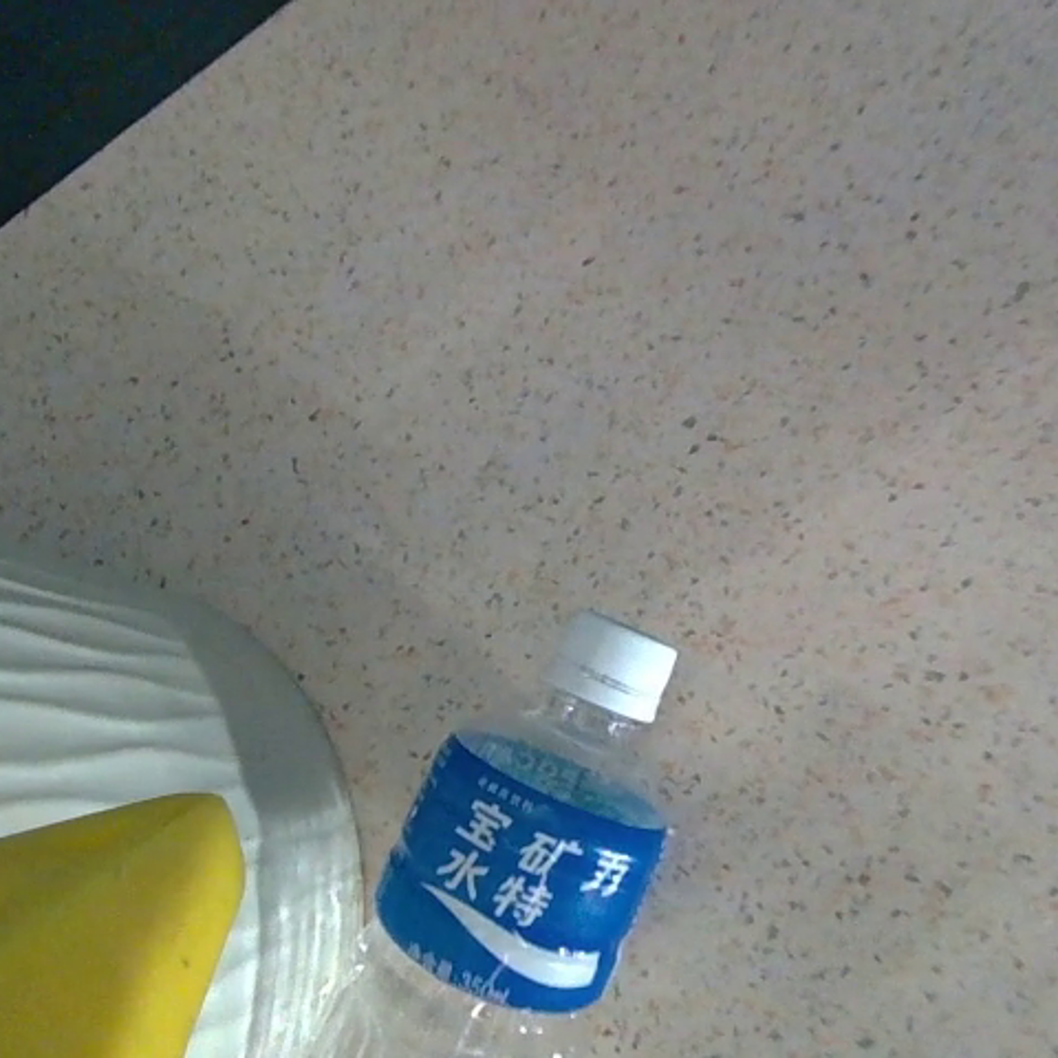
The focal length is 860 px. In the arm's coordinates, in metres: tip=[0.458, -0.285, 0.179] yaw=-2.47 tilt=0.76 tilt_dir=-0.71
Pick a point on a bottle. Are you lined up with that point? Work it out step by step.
Bottle: pixel (567, 739)
Where the gripper would land if lowered straight down: (757, 796)
Gap right in the picture ≈ -0.044 m
Gap up in the picture ≈ 0.014 m
Picture right, in the arm's axes = (cos(yaw), sin(yaw)) = (cos(-2.47), sin(-2.47)) = (-0.783, -0.622)
Picture up, in the arm's axes = (-sin(yaw), cos(yaw)) = (0.622, -0.783)
Move = gap right * picture right + gap up * picture up = -0.044 * (-0.783, -0.622) + 0.014 * (0.622, -0.783) = (0.043, 0.016) m
New position = tip + move = (0.458, -0.285) + (0.043, 0.016) = (0.501, -0.269) m
Distance to move = sqrt(0.043^2 + 0.016^2) = 0.046 m
Lined up (within 0.02 m)? 0.046 >= 0.02, so no
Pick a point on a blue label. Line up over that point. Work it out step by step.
Blue label: pixel (516, 871)
Where the gripper would land if lowered straight down: (757, 796)
Gap right in the picture ≈ -0.049 m
Gap up in the picture ≈ -0.015 m
Picture right, in the arm's axes = (cos(yaw), sin(yaw)) = (cos(-2.47), sin(-2.47)) = (-0.783, -0.622)
Picture up, in the arm's axes = (-sin(yaw), cos(yaw)) = (0.622, -0.783)
Move = gap right * picture right + gap up * picture up = -0.049 * (-0.783, -0.622) + (-0.015) * (0.622, -0.783) = (0.029, 0.042) m
New position = tip + move = (0.458, -0.285) + (0.029, 0.042) = (0.487, -0.243) m
Distance to move = sqrt(0.029^2 + 0.042^2) = 0.051 m
Lined up before moving (within 0.02 m)? 0.051 >= 0.02, so no
